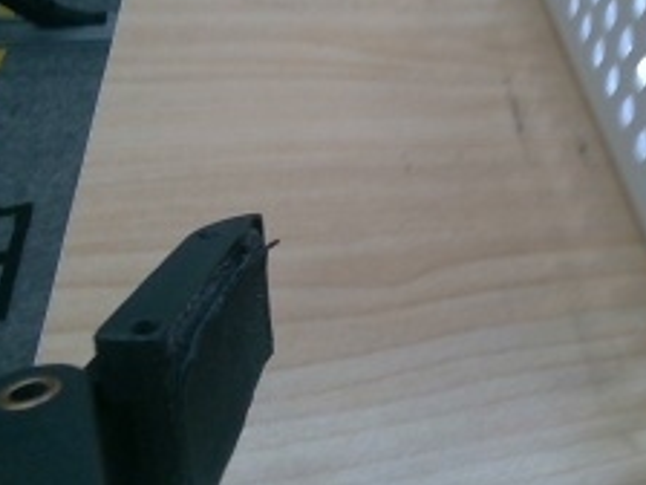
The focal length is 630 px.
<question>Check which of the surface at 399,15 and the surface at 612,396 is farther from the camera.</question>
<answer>The surface at 399,15.</answer>
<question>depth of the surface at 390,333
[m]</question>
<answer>0.173 meters.</answer>
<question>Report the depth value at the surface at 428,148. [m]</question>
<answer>0.212 meters.</answer>
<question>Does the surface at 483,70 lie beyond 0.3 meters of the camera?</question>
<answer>No.</answer>
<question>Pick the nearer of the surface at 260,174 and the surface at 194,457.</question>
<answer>The surface at 194,457.</answer>
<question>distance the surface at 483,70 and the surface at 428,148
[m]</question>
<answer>0.049 meters.</answer>
